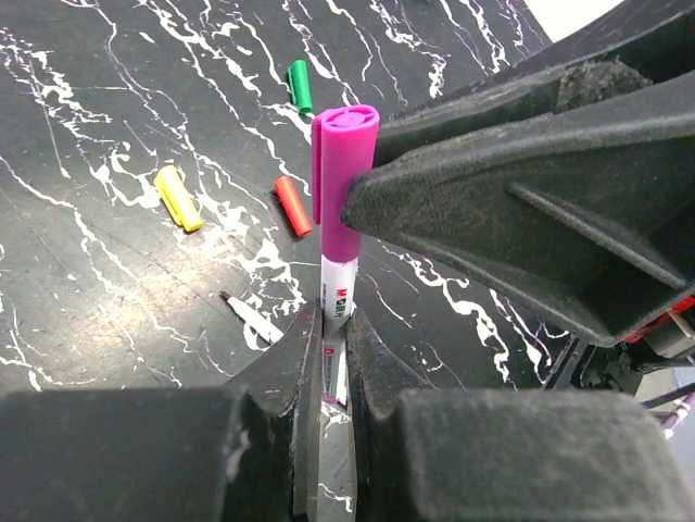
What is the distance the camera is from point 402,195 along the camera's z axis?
91mm

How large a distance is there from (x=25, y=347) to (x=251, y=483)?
0.752ft

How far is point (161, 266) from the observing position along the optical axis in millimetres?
258

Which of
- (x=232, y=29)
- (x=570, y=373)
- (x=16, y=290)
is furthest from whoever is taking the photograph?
(x=570, y=373)

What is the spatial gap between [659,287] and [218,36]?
1.068 feet

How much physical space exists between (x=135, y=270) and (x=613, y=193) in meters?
0.241

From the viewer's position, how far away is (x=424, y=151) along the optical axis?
9.2 centimetres

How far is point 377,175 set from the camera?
9.1cm

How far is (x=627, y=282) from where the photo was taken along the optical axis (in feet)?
0.349

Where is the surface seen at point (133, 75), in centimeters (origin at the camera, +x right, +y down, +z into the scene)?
(-13.7, -12.5, 28.0)

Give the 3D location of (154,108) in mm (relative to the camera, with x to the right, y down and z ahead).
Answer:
(-123, -103, 281)

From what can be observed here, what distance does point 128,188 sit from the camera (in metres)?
0.261

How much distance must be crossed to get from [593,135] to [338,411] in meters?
0.244

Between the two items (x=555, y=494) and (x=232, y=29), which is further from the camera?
(x=232, y=29)

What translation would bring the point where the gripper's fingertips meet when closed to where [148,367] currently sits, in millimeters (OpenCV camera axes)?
(-108, 40, 92)

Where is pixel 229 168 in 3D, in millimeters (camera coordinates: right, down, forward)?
(-76, -66, 295)

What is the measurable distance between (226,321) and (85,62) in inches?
7.39

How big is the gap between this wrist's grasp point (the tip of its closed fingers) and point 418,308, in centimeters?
19.9

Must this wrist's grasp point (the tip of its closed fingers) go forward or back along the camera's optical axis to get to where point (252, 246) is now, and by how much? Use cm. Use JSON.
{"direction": "forward", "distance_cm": 13.9}

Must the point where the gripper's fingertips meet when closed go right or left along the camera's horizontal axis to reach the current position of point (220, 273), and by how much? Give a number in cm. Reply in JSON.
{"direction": "left", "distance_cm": 7.5}

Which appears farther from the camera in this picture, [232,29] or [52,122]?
[232,29]

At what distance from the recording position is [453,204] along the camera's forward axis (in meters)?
0.094

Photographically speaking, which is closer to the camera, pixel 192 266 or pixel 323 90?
pixel 192 266

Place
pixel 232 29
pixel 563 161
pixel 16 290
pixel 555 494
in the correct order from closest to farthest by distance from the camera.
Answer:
pixel 555 494
pixel 563 161
pixel 16 290
pixel 232 29

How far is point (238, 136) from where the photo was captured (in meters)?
0.303

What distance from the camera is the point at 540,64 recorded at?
0.326ft

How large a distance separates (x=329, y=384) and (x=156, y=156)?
0.202 metres
